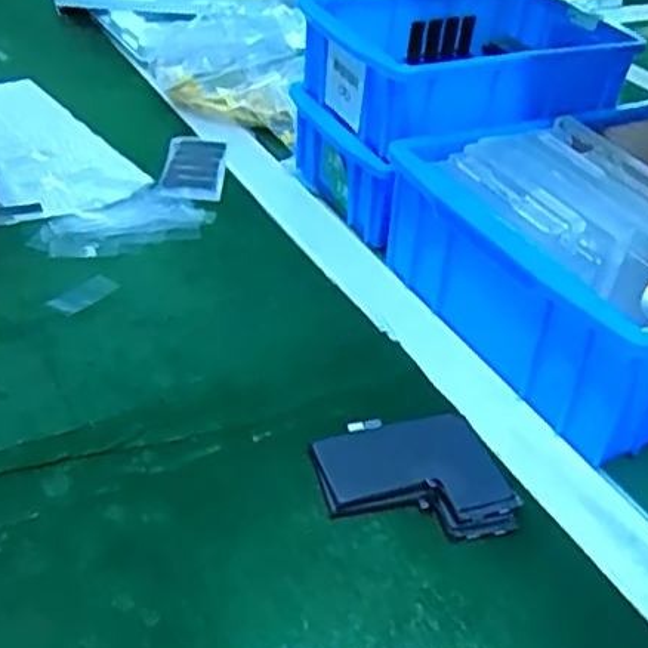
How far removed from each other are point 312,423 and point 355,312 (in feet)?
0.313

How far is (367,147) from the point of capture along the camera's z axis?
522 millimetres

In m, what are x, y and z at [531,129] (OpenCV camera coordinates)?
(0.127, -0.119, 0.502)

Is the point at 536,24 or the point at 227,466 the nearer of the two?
the point at 227,466

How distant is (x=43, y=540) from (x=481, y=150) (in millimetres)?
318

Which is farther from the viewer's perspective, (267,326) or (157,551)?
(267,326)

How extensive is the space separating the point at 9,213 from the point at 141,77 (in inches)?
10.41

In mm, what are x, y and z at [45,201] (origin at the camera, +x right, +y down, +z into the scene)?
(-183, -80, 549)

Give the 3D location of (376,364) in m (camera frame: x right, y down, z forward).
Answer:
(0.028, 0.021, 0.436)

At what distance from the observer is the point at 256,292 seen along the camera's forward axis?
484 mm

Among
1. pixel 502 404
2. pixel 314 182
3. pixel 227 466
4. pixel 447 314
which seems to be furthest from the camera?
pixel 314 182

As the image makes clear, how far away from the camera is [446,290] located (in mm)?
471

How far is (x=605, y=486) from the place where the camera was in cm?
38.4

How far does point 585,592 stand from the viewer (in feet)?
1.089

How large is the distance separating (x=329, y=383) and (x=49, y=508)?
0.476 feet

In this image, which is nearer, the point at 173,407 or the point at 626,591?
the point at 626,591

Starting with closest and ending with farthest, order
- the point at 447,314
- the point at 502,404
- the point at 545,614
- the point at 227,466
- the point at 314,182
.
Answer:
the point at 545,614 < the point at 227,466 < the point at 502,404 < the point at 447,314 < the point at 314,182

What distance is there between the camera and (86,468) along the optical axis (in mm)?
366

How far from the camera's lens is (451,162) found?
48.5 centimetres

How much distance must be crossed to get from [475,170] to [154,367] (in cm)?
21.9

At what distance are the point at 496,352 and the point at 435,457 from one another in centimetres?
8.8

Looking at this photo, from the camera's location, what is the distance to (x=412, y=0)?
1.945 feet

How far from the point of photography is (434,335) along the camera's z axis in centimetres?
46.8
